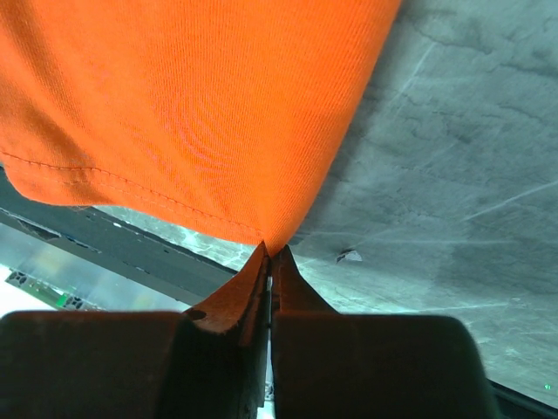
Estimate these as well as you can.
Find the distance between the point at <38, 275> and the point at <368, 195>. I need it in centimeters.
They're about 68 centimeters apart.
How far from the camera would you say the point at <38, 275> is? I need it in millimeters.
588 millimeters from the camera.
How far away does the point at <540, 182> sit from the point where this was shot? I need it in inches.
Roughly 3 inches from the viewpoint.
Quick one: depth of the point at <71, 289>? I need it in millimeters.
Approximately 562 millimeters.
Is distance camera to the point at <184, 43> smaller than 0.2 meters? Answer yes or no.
Yes.
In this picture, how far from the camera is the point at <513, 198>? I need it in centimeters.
Somewhere near 8 centimeters.
